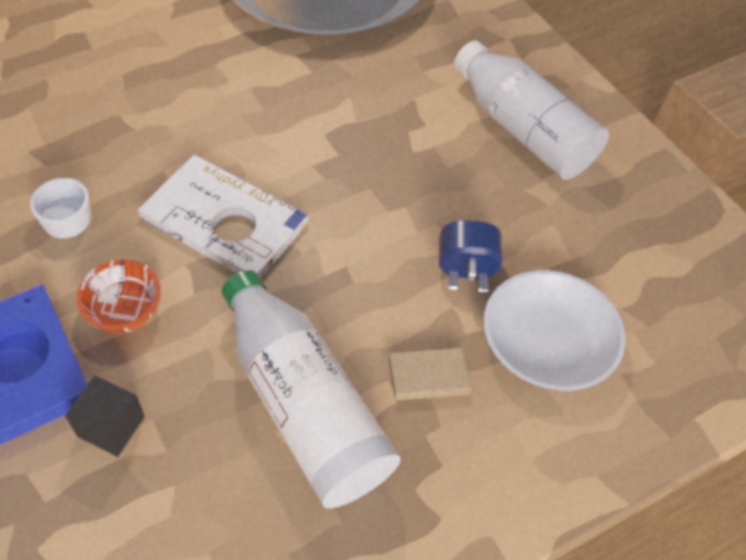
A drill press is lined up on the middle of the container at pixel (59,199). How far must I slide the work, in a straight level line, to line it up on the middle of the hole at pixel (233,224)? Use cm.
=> 13.7
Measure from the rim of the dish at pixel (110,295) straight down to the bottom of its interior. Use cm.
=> 1.5
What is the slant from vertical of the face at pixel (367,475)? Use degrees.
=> 0
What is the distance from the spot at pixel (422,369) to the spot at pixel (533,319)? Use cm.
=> 9.6
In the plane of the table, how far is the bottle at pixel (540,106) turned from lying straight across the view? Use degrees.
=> 53
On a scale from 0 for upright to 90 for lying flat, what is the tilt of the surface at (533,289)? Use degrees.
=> 50
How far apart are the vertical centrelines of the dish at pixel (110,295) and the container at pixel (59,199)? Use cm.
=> 10.1
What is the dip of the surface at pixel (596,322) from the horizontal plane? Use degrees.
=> 35
